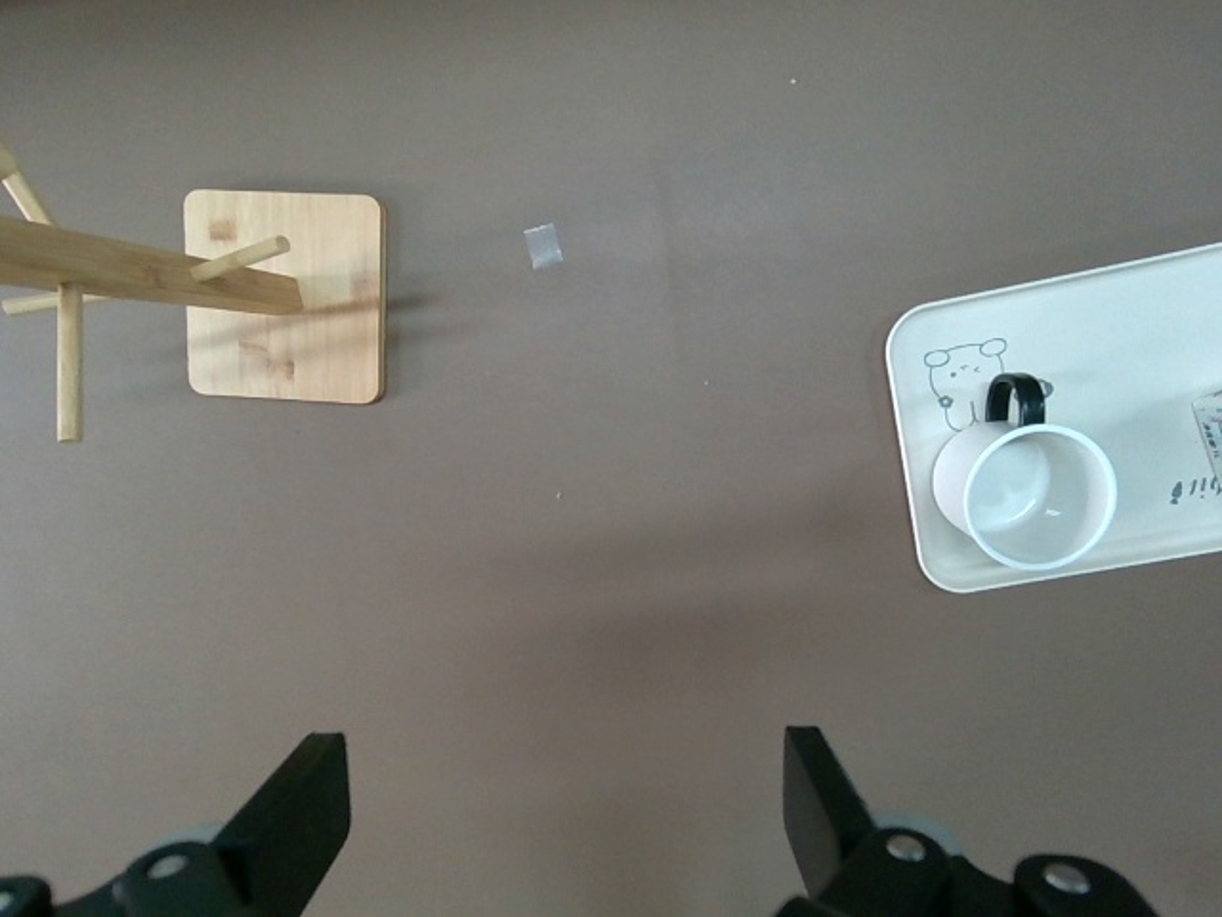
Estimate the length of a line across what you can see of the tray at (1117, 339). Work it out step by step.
Physical span ≈ 22.2 cm
Edges: (1049, 278), (1096, 569)
Span in the image = √((1096 − 1049)² + (569 − 278)²) = 295 px
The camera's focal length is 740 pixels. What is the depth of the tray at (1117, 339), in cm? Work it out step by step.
Distance from the camera = focal length × physical span / span in the image = 740 × 22.2 / 295 = 55.7 cm
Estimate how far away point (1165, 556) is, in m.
0.56
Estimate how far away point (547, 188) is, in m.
0.56
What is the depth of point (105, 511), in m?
0.63
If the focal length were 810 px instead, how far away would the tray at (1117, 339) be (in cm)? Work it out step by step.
Distance from the camera = focal length × physical span / span in the image = 810 × 22.2 / 295 = 61.0 cm
